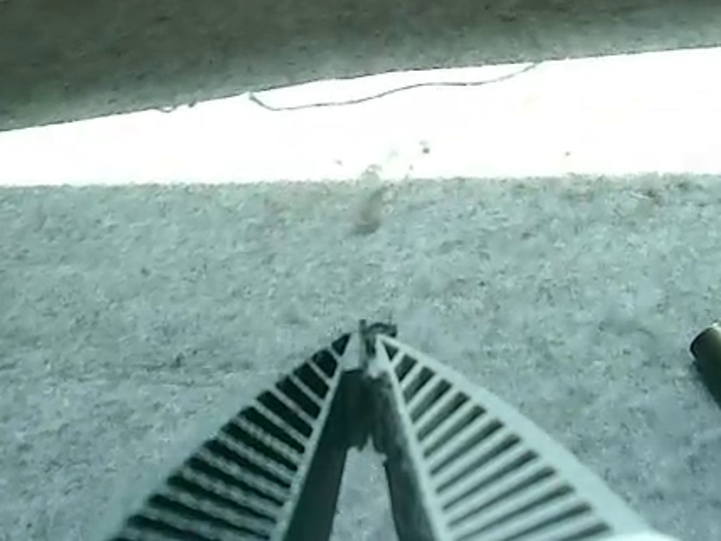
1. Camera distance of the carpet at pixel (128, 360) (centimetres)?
30.5 cm.
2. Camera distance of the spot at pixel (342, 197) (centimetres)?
33.8 cm.
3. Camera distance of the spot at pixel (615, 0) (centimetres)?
39.1 cm.
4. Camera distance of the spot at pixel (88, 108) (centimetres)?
42.2 cm.
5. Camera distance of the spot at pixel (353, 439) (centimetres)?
12.6 cm.
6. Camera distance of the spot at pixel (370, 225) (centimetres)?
32.3 cm.
